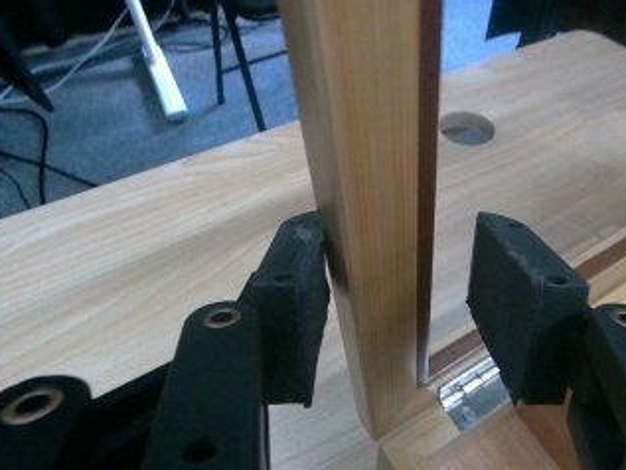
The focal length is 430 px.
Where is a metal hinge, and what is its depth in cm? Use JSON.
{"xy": [472, 395], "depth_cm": 16.1}
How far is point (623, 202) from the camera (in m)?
0.326
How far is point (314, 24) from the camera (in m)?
0.061
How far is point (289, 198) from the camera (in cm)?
33.0
